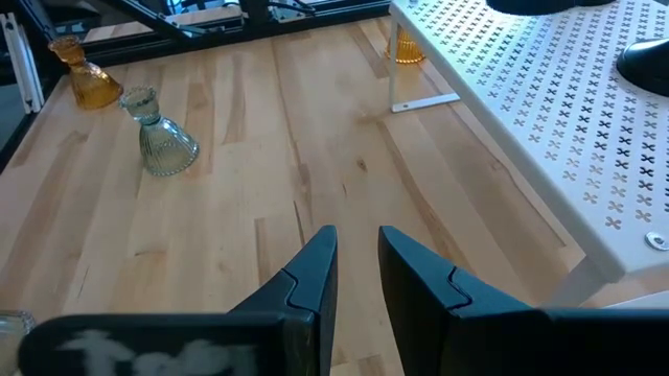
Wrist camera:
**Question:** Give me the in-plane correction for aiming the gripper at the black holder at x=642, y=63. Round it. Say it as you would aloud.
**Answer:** Right twenty centimetres, up five centimetres.

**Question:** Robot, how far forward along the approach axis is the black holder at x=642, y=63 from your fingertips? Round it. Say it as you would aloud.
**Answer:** Fifteen centimetres.

